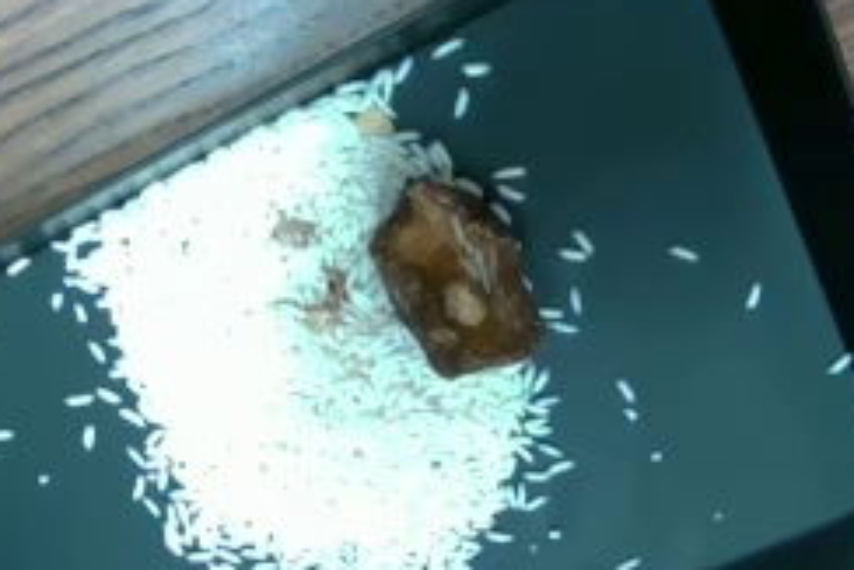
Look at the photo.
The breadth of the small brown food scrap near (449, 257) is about 3 cm.
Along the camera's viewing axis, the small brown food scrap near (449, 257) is 24 cm out.
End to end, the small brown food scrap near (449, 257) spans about 4 cm.
